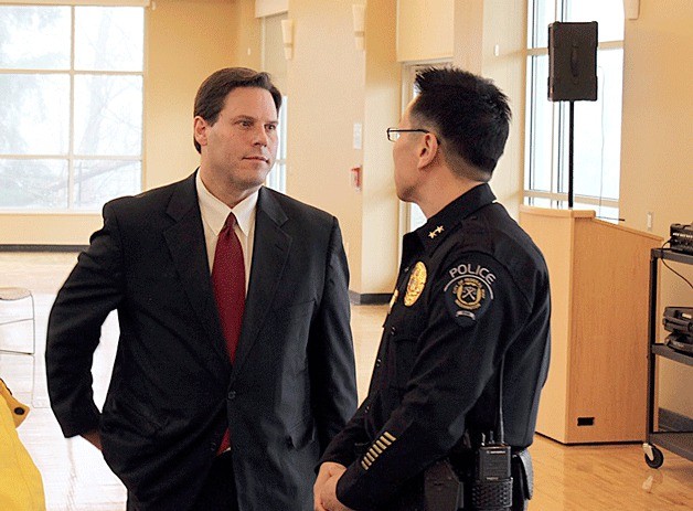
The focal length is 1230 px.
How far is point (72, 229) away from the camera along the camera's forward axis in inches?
678

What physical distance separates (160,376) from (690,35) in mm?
4785

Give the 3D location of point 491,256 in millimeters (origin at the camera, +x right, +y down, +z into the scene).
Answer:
(246, 2, 2080)

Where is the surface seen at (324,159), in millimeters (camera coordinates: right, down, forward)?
(-232, -1036, 13250)

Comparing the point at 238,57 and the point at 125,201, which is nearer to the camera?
the point at 125,201

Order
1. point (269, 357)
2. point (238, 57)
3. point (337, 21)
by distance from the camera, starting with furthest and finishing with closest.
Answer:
point (238, 57)
point (337, 21)
point (269, 357)

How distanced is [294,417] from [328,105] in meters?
10.6

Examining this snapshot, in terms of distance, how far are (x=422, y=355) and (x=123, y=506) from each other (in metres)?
3.45

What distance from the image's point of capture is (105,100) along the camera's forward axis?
58.3 feet

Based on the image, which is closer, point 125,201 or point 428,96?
point 428,96

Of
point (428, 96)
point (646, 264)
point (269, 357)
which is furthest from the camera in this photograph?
point (646, 264)

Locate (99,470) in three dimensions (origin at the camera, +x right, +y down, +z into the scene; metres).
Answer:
(-1.18, 1.03, 5.86)

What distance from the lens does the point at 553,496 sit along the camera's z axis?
18.0ft

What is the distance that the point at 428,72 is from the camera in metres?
2.23

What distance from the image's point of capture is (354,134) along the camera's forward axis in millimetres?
12273

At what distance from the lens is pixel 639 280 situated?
21.8 feet

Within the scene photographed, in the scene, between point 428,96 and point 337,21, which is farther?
point 337,21

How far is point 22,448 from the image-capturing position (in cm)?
199

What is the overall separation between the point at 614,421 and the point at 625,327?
0.51 meters

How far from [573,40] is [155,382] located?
5.00 meters

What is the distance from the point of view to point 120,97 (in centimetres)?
1781

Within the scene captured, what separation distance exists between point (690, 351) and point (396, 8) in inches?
266

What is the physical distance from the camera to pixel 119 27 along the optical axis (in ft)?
57.9
